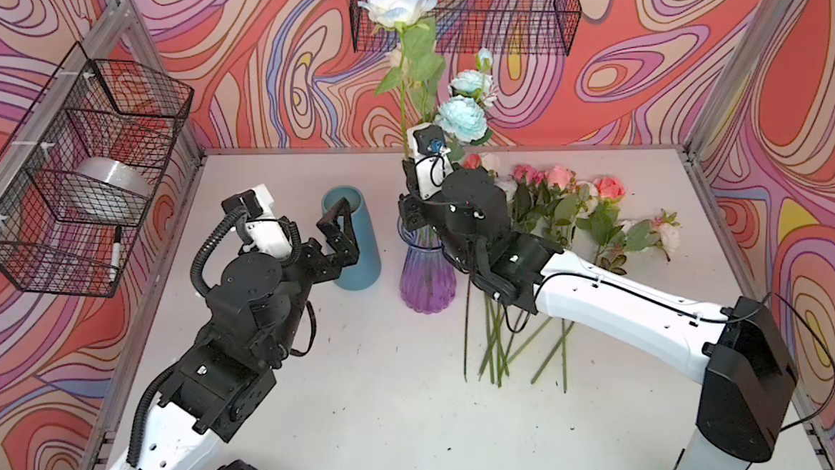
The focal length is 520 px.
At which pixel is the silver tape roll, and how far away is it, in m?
(130, 178), 0.749 m
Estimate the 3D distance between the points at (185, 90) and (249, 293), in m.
0.524
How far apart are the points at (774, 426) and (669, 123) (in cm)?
91.8
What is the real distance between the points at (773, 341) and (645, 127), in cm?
86.8
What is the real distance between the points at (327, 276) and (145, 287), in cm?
62.5
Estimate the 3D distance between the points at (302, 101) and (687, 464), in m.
0.970
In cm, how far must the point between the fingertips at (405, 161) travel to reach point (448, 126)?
8.1
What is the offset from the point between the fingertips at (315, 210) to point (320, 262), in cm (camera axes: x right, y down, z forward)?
2.3, 5.9, -8.7
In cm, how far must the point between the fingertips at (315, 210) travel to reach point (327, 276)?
10.9
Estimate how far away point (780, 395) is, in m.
0.483
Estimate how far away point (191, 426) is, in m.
0.470
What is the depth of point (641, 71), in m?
1.135
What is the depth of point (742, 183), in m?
1.112
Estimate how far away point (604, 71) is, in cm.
113.3
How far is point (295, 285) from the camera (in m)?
0.583
